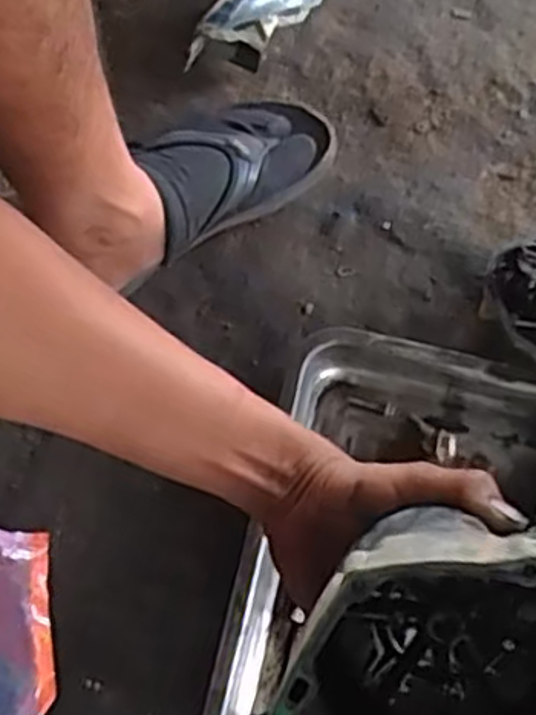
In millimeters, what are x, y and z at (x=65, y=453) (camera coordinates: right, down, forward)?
(-157, 74, 693)

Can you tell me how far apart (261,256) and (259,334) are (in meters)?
0.069

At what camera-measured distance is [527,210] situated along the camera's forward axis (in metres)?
0.788

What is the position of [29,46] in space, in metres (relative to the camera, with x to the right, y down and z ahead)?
(-0.116, -0.152, 0.423)

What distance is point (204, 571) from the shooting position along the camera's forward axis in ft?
2.138

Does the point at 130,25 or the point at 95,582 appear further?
the point at 130,25

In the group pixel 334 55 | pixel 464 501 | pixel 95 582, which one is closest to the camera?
pixel 464 501

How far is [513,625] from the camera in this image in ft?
1.565

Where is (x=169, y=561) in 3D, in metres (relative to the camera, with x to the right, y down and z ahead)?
(-0.072, 0.148, 0.659)

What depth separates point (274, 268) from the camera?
748 millimetres

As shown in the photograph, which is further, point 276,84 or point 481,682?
point 276,84

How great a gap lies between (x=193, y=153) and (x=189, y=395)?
0.288 metres

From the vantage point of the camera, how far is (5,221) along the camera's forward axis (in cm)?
42.2

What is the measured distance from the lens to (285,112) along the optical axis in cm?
77.0

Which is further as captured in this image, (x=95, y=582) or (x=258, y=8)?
(x=258, y=8)

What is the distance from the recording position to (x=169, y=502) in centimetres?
67.3

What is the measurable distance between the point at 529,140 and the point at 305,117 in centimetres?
21.1

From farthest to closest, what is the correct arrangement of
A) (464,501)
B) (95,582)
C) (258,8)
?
(258,8) → (95,582) → (464,501)

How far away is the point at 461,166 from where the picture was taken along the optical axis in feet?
2.624

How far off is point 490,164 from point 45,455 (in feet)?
1.534

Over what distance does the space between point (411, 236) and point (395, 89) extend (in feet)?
0.514

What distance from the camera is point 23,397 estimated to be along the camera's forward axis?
44.9 cm

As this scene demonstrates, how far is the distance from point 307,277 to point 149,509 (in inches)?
9.08
